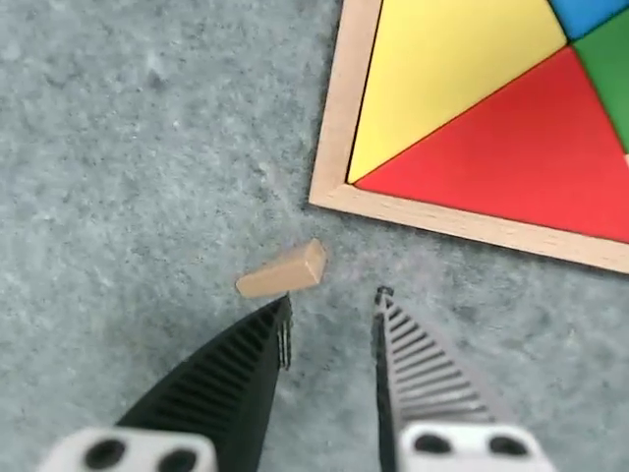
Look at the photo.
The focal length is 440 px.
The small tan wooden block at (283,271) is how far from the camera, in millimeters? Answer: about 153 mm
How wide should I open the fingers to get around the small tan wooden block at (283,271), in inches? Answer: about 0.5 in
